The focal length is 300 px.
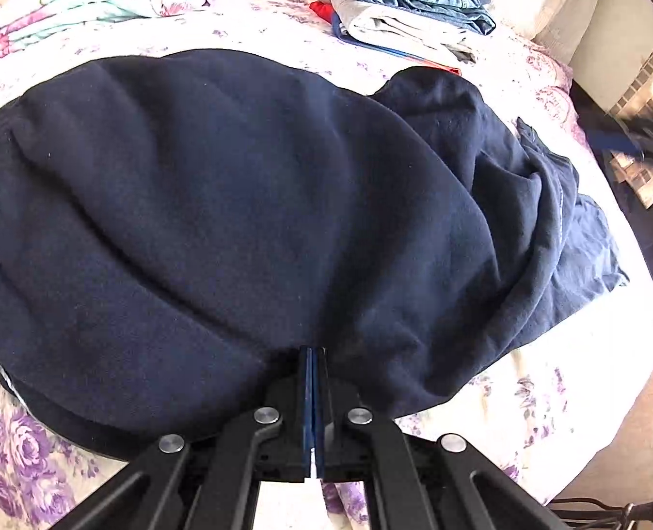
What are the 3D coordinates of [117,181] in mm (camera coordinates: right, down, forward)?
(-81, -35, 93)

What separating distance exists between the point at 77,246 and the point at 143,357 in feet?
0.167

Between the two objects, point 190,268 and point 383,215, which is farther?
point 383,215

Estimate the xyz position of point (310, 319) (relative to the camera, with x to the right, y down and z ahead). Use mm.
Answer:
(-6, 22, 121)

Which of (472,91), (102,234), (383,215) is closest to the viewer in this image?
(102,234)

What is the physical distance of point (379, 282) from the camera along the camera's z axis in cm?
13.0

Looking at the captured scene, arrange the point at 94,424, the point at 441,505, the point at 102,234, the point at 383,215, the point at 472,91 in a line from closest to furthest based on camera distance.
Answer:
the point at 441,505, the point at 94,424, the point at 102,234, the point at 383,215, the point at 472,91

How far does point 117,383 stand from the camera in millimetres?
81

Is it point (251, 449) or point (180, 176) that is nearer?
point (251, 449)

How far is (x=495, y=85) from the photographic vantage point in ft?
1.508

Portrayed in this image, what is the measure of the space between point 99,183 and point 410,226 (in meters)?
0.139

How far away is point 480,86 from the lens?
409mm

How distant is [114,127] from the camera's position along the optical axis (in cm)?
9.4

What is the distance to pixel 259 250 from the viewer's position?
11.8cm

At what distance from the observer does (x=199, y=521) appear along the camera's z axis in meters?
0.037

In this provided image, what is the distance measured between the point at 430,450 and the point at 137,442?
0.314 ft

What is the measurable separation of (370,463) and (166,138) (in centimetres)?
13.6

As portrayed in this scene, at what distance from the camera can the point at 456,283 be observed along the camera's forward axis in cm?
15.5

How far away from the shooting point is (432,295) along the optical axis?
14.6 cm

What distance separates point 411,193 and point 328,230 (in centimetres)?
4.7

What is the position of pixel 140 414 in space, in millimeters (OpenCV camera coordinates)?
(-65, 52, 81)

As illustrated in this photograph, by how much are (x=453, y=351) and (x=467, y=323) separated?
0.020 metres

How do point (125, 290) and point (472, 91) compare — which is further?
point (472, 91)
